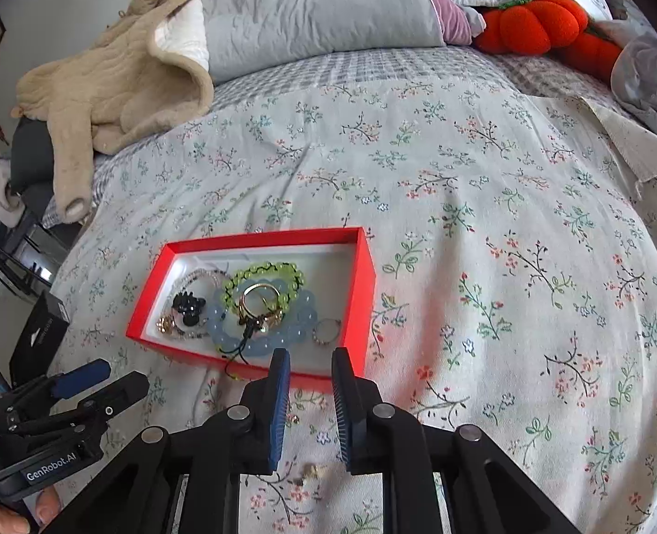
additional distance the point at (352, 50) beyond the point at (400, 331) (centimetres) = 36.3
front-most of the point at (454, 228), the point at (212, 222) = point at (454, 228)
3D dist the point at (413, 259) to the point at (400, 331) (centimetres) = 6.1
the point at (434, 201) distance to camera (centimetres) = 24.4
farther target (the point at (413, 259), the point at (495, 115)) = point at (495, 115)
